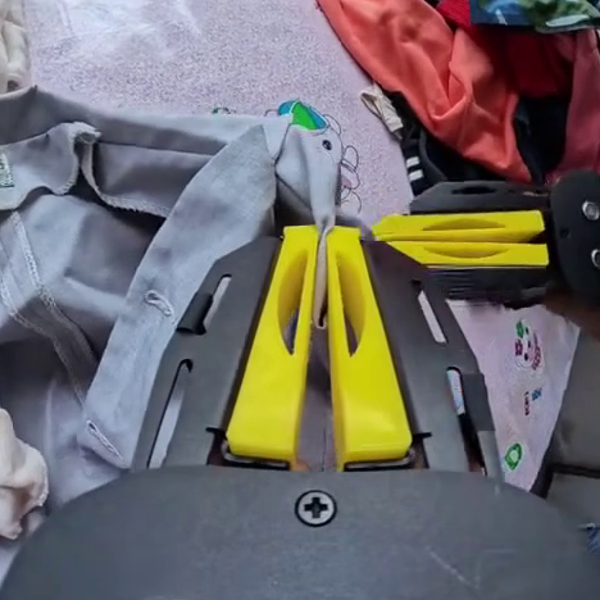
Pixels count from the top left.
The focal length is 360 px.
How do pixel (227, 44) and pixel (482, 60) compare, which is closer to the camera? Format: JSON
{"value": "pixel (227, 44)"}
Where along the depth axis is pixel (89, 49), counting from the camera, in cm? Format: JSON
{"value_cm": 23.7}
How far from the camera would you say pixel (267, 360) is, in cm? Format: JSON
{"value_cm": 8.2}
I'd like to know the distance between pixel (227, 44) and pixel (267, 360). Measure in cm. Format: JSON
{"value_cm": 38.7}
